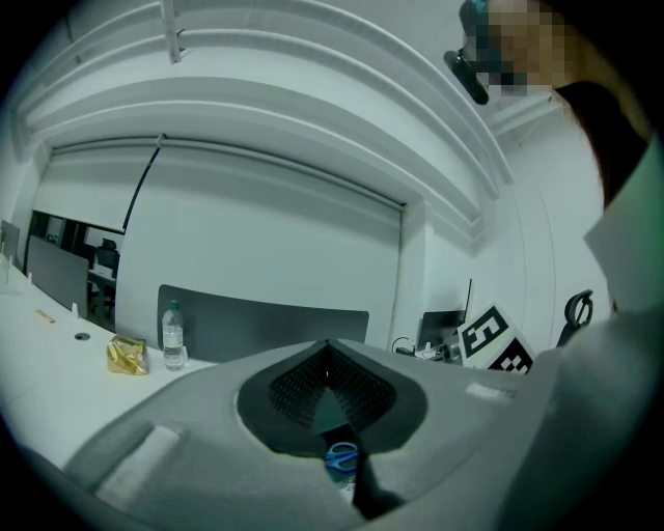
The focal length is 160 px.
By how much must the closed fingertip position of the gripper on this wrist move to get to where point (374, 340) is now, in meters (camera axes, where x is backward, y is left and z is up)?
(-0.886, -0.298, -0.481)

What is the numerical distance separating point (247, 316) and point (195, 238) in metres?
0.534

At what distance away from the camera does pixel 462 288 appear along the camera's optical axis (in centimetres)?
125.5

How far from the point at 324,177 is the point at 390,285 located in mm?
865

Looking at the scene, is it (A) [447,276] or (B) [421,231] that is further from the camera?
(A) [447,276]

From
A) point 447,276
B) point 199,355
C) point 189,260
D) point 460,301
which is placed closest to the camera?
point 199,355

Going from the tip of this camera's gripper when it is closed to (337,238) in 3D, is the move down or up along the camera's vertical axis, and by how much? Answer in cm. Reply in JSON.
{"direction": "up", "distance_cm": 21.1}

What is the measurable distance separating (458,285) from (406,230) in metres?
0.775

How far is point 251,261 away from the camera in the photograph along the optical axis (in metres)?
0.754

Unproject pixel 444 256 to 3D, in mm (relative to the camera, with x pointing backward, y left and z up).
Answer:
(-1130, -954, 58)

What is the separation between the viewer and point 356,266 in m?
0.980

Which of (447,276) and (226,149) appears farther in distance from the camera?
(447,276)

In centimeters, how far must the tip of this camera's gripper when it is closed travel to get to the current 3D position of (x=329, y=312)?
50.6

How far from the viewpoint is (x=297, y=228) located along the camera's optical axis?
855 mm

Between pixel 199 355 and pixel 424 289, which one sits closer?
pixel 199 355

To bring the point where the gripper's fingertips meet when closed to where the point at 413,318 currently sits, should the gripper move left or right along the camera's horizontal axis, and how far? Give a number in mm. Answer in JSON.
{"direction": "right", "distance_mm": 538}

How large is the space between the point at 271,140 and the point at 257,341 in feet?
3.242

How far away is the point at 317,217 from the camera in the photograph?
0.906 metres

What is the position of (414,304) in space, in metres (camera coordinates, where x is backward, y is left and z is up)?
(-0.938, -0.557, -0.269)

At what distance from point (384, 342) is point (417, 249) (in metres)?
0.708

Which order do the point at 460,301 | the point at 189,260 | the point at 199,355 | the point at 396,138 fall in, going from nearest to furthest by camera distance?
the point at 199,355, the point at 189,260, the point at 396,138, the point at 460,301

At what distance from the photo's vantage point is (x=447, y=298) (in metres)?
1.137

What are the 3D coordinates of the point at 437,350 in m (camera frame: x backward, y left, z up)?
(-0.843, -0.716, -0.577)

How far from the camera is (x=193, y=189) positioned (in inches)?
25.40

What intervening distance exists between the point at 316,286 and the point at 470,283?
86.7cm

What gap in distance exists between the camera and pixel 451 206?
3.981ft

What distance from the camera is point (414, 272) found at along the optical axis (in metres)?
0.990
